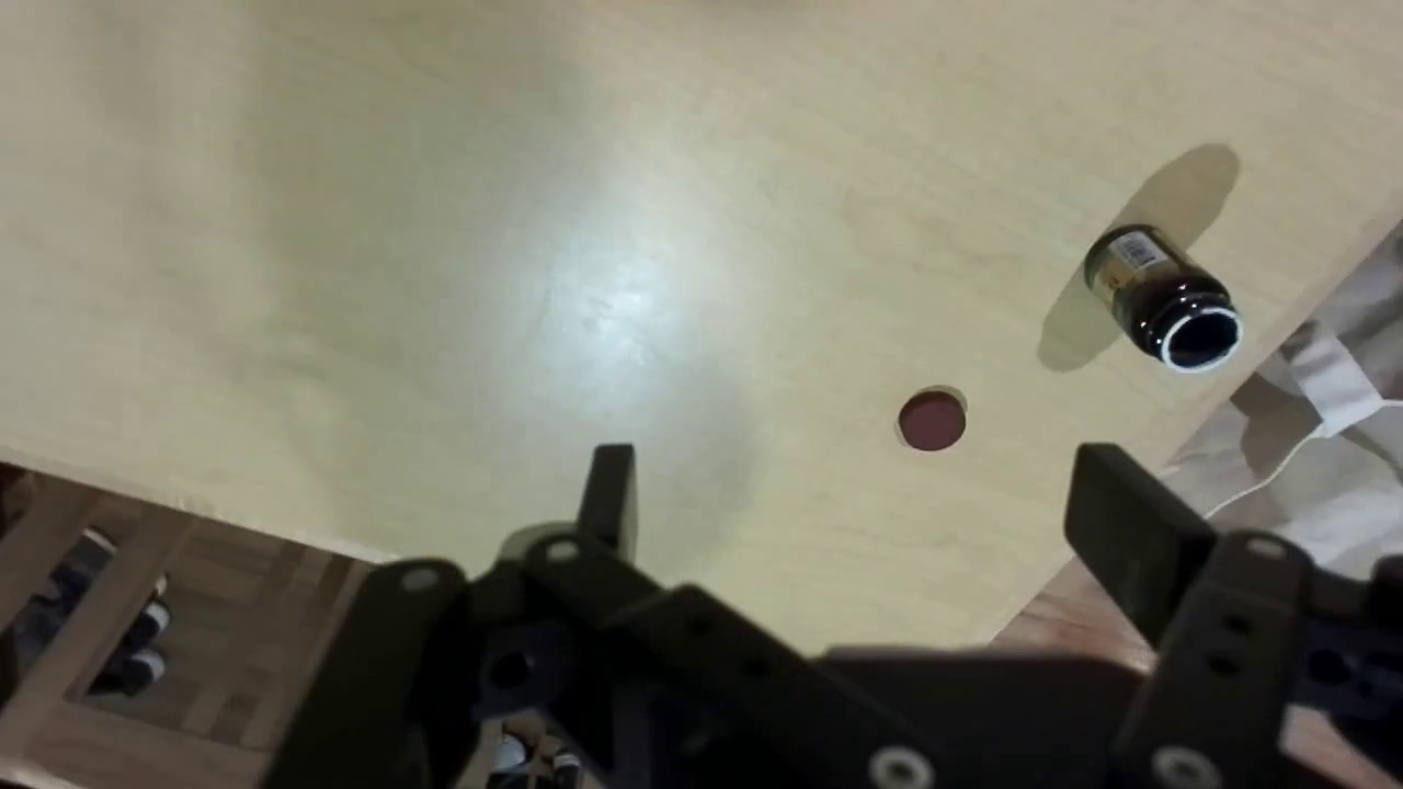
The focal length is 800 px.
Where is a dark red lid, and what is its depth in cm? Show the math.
Position in the image: (933, 421)
Endpoints: (897, 418), (966, 418)
Size in the image = 966 - 897 = 69 px
True size: about 4.3 cm
Distance from the camera = focal length * true size / size in the image = 800 * 4.3 / 69 = 49.9 cm
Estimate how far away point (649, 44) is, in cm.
38.5
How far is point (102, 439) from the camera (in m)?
0.521
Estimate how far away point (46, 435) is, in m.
0.520
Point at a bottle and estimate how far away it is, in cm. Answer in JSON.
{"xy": [1152, 287], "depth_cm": 39.1}
